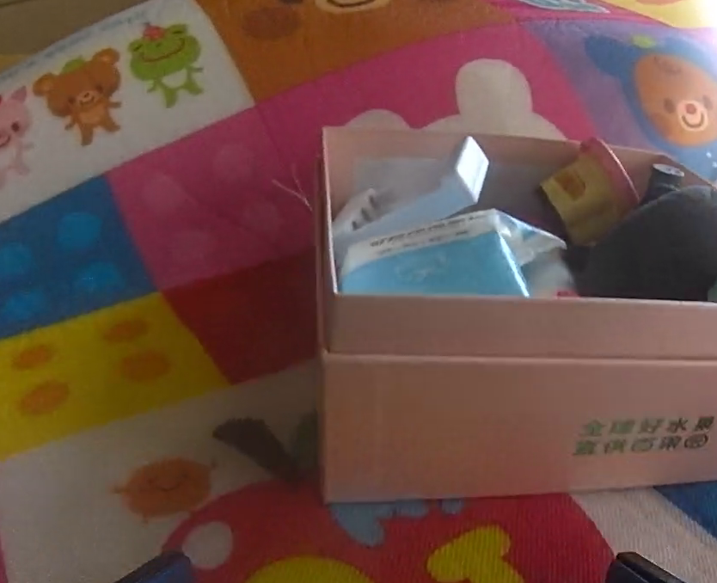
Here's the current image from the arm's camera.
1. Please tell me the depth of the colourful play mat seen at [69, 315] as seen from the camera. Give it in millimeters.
302 millimeters.
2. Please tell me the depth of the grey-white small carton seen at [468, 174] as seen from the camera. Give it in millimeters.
282 millimeters.
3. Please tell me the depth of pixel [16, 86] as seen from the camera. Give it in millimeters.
368 millimeters.
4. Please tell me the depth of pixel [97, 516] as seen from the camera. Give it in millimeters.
184 millimeters.
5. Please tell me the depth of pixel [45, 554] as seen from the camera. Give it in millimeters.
169 millimeters.
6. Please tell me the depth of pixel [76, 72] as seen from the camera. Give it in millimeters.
375 millimeters.
